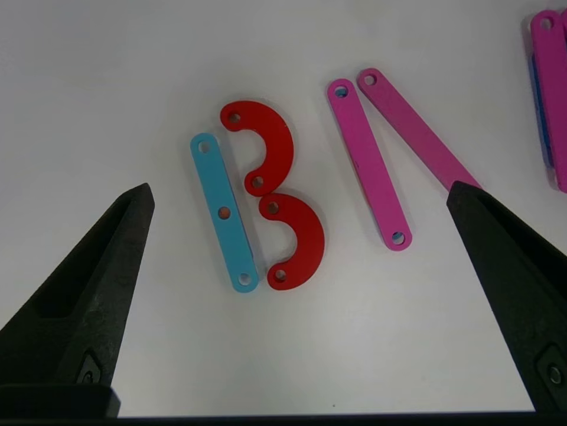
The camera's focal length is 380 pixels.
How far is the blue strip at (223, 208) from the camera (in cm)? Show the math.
Real size ~ 11.9 cm
Endpoints: (200, 134), (249, 291)
Size in pixels = sqrt((249 - 200)**2 + (291 - 134)**2) = 164 px
Distance from the camera = focal length * real size / size in pixels = 380 * 11.9 / 164 = 27.6 cm
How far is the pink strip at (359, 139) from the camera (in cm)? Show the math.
Real size ~ 13.3 cm
Endpoints: (336, 80), (402, 249)
Size in pixels = sqrt((402 - 336)**2 + (249 - 80)**2) = 181 px
Distance from the camera = focal length * real size / size in pixels = 380 * 13.3 / 181 = 27.9 cm
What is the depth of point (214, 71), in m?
0.289
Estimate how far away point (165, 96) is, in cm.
29.1
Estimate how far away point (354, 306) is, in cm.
28.5
